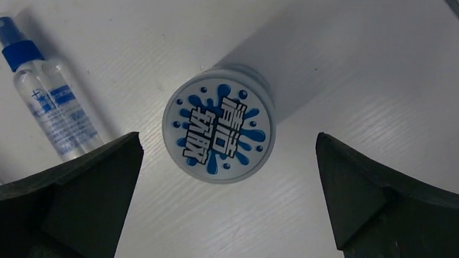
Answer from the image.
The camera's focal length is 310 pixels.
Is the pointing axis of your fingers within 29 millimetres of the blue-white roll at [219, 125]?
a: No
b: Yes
b
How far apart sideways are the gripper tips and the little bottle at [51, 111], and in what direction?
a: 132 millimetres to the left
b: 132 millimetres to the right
a
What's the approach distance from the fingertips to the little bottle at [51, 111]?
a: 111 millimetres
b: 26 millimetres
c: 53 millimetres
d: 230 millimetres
c
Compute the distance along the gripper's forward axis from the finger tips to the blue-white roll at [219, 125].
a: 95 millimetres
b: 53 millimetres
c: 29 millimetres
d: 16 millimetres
d
